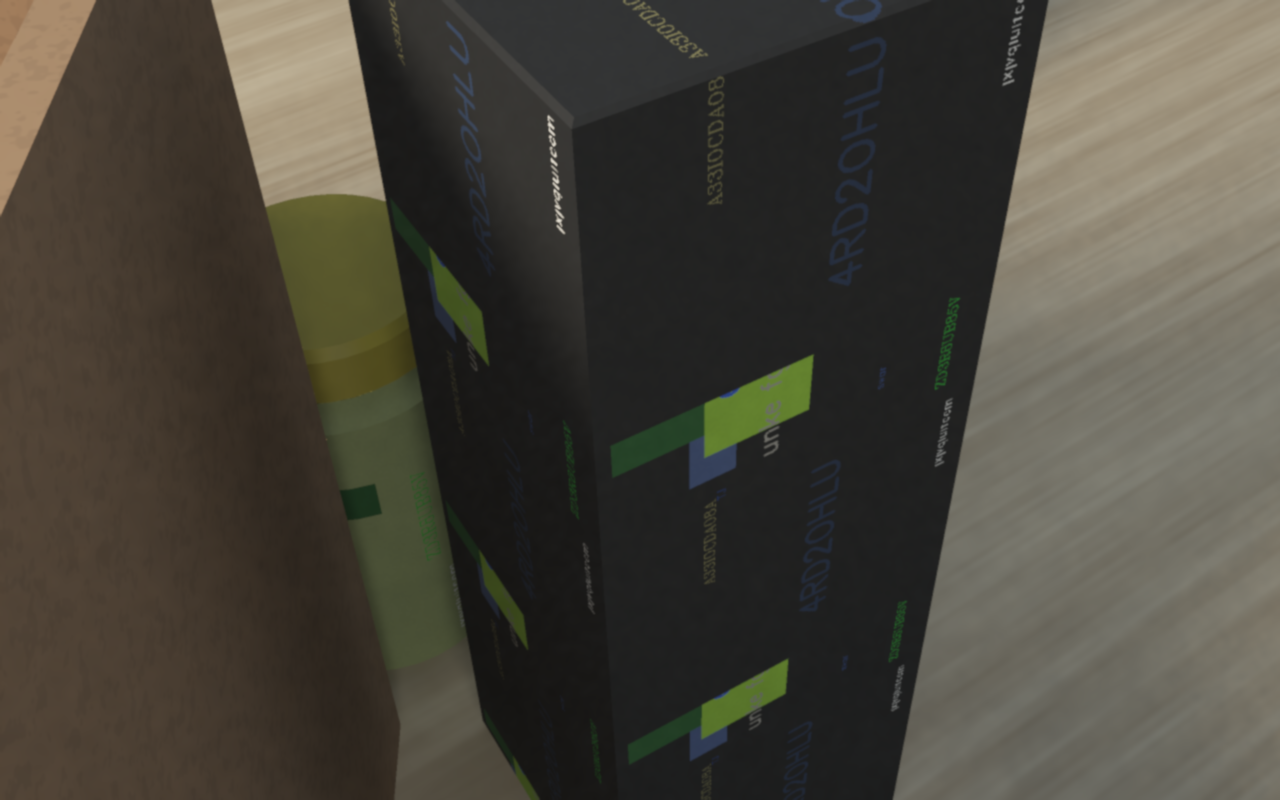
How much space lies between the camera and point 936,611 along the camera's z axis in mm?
370

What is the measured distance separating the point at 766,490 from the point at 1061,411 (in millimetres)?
224

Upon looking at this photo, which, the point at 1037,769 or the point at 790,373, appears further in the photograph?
the point at 1037,769

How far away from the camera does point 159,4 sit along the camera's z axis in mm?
187

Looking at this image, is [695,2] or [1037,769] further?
[1037,769]

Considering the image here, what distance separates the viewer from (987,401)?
423 millimetres

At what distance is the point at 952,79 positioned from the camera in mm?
185

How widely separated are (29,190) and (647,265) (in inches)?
2.77

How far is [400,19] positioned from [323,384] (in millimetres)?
110

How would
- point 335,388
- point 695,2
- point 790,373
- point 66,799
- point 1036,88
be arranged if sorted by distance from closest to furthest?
point 66,799 → point 695,2 → point 790,373 → point 335,388 → point 1036,88

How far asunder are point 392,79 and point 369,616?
0.474ft

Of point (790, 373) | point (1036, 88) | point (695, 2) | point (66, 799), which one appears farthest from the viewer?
point (1036, 88)

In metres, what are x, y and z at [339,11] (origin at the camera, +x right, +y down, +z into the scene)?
(-0.124, -0.160, 0.592)

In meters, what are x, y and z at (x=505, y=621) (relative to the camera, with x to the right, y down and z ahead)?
(-0.027, 0.044, 0.283)

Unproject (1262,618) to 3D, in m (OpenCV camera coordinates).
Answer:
(0.159, 0.056, 0.366)

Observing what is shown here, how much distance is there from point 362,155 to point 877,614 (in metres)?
0.318

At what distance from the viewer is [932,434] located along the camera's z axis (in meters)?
0.237

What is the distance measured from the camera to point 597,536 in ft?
0.678

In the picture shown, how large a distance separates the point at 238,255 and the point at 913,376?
10.6cm

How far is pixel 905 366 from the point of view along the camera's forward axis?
22.0cm

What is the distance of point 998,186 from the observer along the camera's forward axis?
0.205 meters

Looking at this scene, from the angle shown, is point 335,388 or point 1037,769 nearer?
point 335,388

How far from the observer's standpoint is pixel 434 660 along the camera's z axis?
14.29 inches
